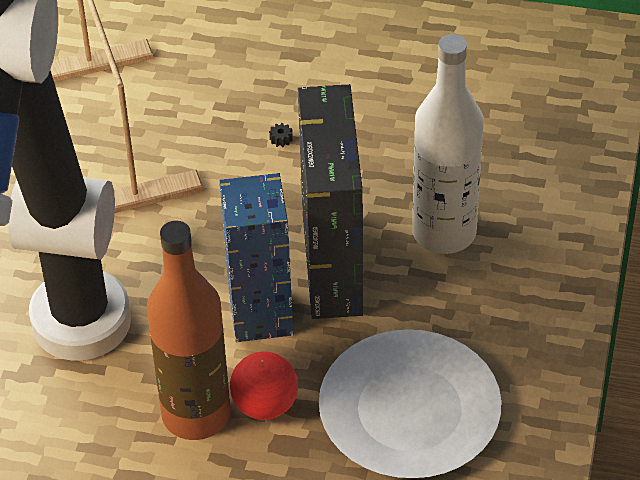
Q1. Distance, the gear at [281, 135] to the spot at [149, 371]? (in metres) Just the number.
A1. 0.37

Q2. Compute the norm of the vector from the bottle at [187, 342] to the box at [331, 201]. (in metres) Just the number.
A2. 0.22

Q3. i need the depth for the plate at [410, 403]
(in metres) Just the number.
A3. 2.13

Q4. Compute the norm of the vector from the plate at [410, 403] to the spot at [175, 267]. (in metres) Just the number.
A4. 0.35

